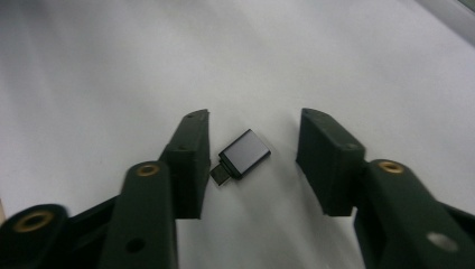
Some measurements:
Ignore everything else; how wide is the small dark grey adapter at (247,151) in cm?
Roughly 1.4 centimeters

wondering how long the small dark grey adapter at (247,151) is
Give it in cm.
Roughly 2.7 centimeters

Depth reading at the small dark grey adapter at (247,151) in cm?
Roughly 10.5 centimeters

